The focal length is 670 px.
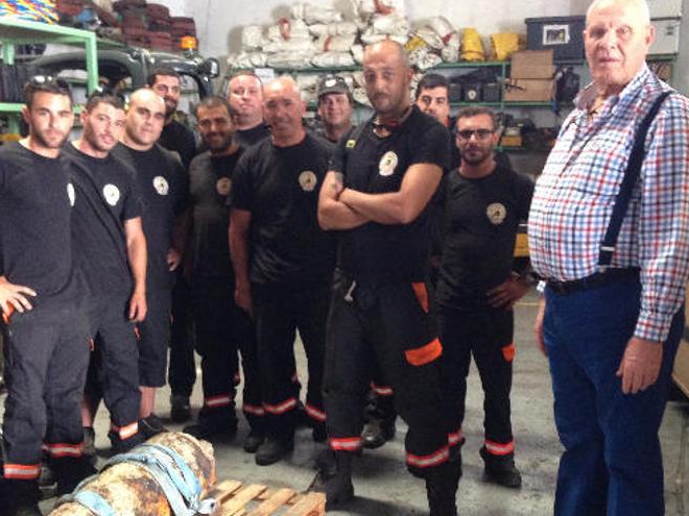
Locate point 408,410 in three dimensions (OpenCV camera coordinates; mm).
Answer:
(258, 614, 2706)

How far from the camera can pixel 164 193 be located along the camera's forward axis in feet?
11.2

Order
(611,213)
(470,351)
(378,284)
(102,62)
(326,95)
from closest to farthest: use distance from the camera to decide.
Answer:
(611,213)
(378,284)
(470,351)
(326,95)
(102,62)

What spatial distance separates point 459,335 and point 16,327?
193 cm

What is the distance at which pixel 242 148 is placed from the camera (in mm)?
3633

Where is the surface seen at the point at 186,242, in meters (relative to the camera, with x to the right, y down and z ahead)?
(-0.89, -0.09, 3.72)

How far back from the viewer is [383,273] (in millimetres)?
2664

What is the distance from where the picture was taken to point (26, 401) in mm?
2714

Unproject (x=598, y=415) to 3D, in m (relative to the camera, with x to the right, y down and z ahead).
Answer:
(0.80, 0.50, 2.14)

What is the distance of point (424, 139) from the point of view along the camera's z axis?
2.58 metres

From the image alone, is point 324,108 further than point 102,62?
No

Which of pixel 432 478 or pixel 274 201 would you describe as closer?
pixel 432 478

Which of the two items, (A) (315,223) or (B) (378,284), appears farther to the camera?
(A) (315,223)

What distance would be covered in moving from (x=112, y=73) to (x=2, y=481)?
4.08 meters

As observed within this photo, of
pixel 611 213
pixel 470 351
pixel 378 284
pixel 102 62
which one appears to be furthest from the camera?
pixel 102 62

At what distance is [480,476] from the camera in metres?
3.29

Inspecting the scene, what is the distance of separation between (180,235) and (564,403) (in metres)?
2.25

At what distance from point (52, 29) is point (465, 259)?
3207 millimetres

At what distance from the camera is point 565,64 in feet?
27.4

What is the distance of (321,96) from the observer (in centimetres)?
385

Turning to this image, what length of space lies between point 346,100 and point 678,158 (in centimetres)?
227

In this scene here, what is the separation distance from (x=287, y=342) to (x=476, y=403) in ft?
4.88

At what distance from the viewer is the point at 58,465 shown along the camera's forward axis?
117 inches
